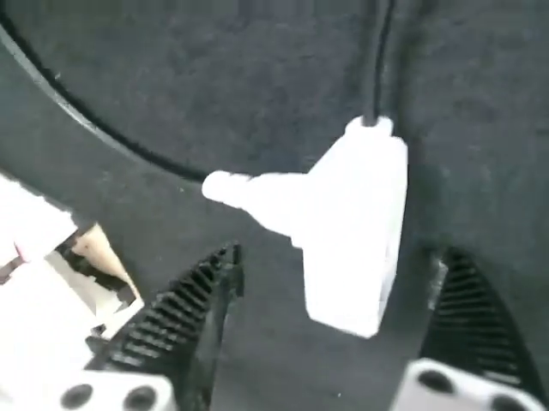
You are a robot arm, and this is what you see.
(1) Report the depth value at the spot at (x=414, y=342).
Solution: 146 mm
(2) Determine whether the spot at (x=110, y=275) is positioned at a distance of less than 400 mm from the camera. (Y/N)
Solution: Y
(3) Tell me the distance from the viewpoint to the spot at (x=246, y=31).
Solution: 104 mm
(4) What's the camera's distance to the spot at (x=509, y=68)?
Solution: 87 mm
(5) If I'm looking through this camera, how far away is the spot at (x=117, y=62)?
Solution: 125 mm
